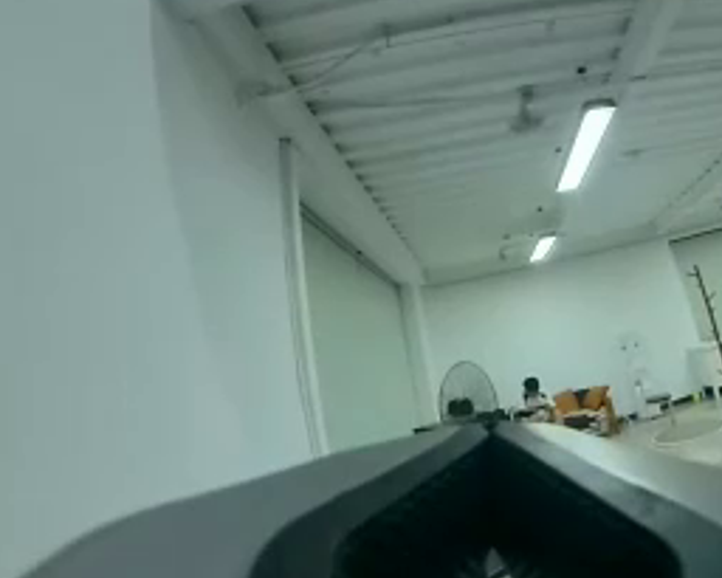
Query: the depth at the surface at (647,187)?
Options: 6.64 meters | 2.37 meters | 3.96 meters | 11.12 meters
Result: 3.96 meters
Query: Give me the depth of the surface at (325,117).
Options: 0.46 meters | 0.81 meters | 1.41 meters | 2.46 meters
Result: 2.46 meters
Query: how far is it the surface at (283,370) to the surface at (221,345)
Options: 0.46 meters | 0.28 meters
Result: 0.46 meters
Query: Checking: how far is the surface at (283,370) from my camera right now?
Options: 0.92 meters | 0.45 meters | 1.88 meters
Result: 1.88 meters
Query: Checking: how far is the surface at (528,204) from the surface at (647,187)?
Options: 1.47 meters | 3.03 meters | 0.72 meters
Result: 1.47 meters
